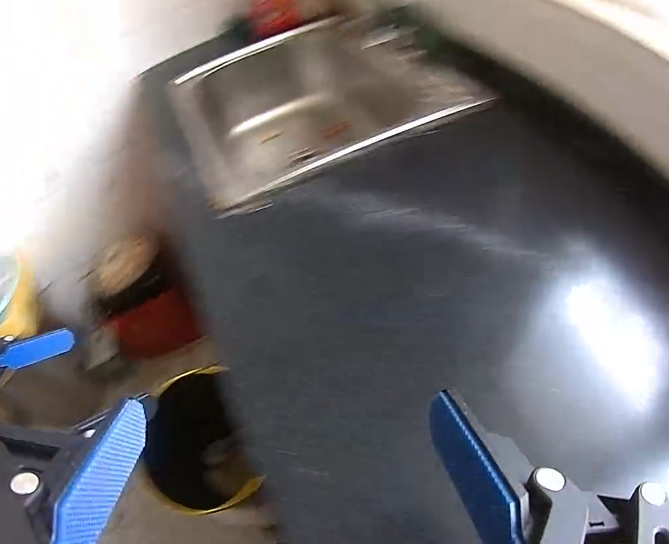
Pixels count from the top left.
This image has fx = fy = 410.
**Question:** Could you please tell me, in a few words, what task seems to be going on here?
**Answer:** Unclear; the gripper is moving near a counter

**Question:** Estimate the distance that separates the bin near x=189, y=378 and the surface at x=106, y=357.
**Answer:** 69.2 cm

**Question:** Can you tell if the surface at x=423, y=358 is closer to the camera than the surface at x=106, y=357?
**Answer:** yes

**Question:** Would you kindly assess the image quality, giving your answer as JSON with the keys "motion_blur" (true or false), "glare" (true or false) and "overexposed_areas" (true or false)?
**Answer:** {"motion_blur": true, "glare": true, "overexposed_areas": true}

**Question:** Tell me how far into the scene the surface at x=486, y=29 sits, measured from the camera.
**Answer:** 51.3 cm

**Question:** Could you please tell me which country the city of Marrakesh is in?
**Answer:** Morocco

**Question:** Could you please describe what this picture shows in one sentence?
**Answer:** A blurry view from a gripper with blue-padded fingers shows a dark, shiny countertop with a metal sink set into it, and several containers on the floor to the left.

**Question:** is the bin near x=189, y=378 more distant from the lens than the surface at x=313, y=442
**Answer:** yes

